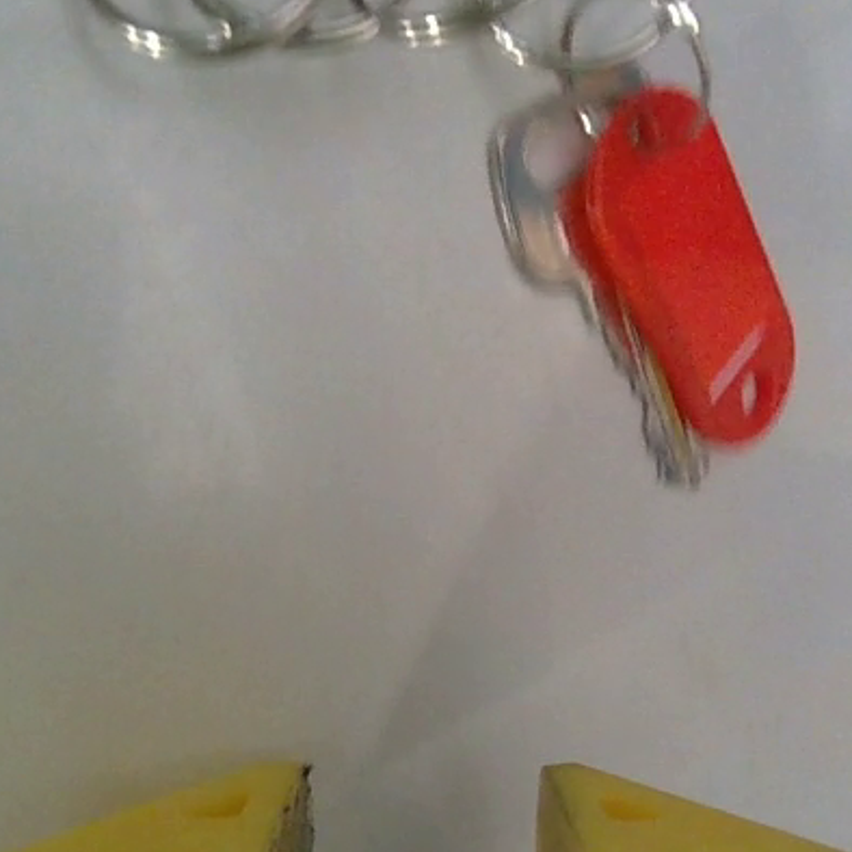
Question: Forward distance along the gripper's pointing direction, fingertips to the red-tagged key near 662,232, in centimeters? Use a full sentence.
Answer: The approach depth from the fingertips to the red-tagged key near 662,232 is about 3.5cm.

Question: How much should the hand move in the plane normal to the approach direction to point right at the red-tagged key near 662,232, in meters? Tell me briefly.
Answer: Shift 0.028m right and 0.055m up.

